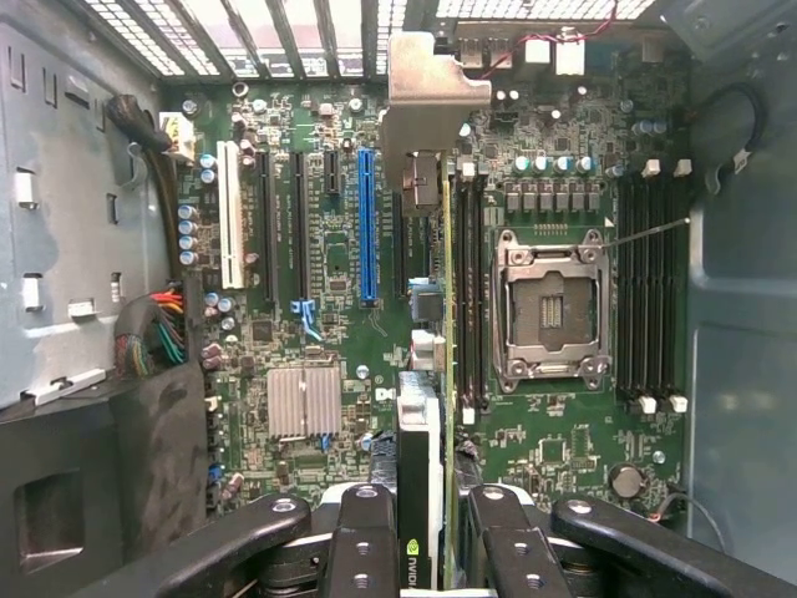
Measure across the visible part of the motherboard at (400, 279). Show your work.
Actual size ≈ 30.6 cm
Edge pixels: (202, 280), (684, 279)
Size in the image = sqrt((684 - 202)^2 + (280 - 279)^2) = 482 px
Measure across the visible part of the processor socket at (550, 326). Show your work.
Actual size ≈ 8.4 cm
Edge pixels: (549, 246), (551, 378)
Size in the image = sqrt((551 - 549)^2 + (378 - 246)^2) = 132 px
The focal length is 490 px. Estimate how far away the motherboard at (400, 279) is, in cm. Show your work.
Depth = focal length * actual size / size in the image = 490 * 30.6 / 482 = 31.1 cm
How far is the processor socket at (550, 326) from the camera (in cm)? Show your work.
Depth = focal length * actual size / size in the image = 490 * 8.4 / 132 = 31.2 cm
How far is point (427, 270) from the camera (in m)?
0.31
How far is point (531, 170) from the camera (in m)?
0.31
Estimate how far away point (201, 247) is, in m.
0.30
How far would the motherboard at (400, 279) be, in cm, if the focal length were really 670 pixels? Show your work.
Depth = focal length * actual size / size in the image = 670 * 30.6 / 482 = 42.5 cm
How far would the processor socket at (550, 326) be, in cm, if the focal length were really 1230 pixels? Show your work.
Depth = focal length * actual size / size in the image = 1230 * 8.4 / 132 = 78.3 cm
